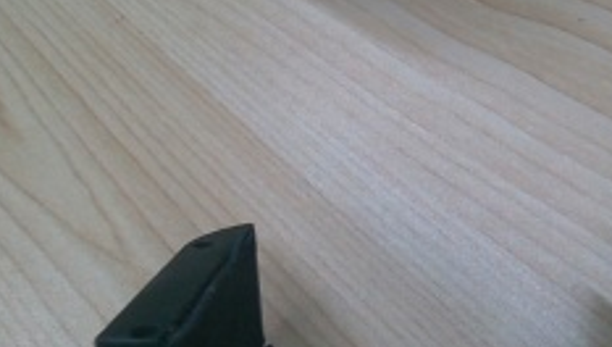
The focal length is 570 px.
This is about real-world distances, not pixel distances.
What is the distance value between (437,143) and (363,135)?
17mm

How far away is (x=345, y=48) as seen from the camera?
0.15 metres

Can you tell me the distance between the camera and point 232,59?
0.15 meters

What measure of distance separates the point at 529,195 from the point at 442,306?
3.1 centimetres

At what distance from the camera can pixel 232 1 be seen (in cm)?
16.2

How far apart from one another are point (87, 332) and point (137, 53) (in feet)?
0.24

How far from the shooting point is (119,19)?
0.534 feet

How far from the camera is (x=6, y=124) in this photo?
0.15 meters

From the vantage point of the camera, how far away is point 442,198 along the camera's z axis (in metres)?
0.12

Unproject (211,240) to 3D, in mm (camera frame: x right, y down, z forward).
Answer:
(-14, 10, 88)

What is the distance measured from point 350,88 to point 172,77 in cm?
4.4

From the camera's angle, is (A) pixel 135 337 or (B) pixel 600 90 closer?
(A) pixel 135 337

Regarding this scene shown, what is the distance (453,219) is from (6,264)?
3.57 inches

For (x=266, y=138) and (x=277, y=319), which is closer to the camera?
(x=277, y=319)

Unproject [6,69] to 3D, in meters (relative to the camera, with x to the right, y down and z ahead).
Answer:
(-0.073, -0.025, 0.157)

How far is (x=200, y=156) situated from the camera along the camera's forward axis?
133 mm

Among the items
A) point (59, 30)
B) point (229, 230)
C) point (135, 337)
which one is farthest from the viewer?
point (59, 30)

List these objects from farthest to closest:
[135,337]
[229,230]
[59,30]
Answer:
[59,30], [229,230], [135,337]

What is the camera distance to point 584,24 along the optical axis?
0.462 feet

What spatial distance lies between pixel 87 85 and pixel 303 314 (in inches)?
3.22

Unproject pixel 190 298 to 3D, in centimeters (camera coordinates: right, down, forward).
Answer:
(-1.3, 1.5, 7.0)

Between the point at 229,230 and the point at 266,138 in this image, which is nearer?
the point at 229,230

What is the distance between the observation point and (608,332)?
0.10 m
